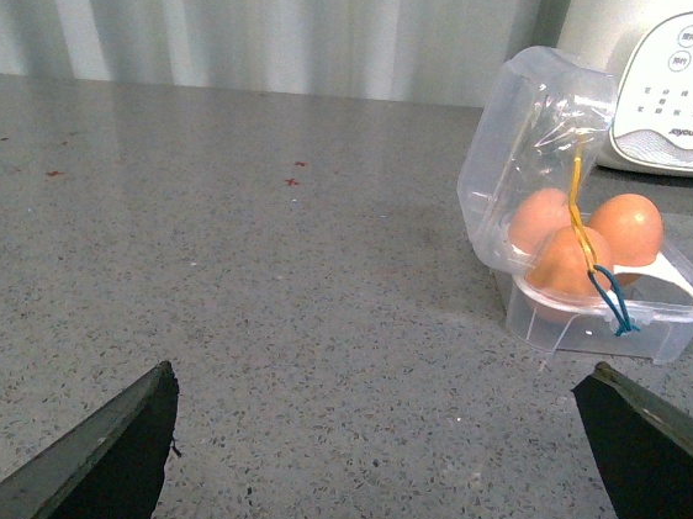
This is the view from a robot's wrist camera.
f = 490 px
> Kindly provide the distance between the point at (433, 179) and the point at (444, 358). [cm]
Looks like 25.0 centimeters.
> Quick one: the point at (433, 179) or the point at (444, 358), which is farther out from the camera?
It would be the point at (433, 179).
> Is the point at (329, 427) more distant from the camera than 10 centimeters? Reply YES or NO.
YES
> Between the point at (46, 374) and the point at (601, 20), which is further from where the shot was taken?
Farther: the point at (601, 20)
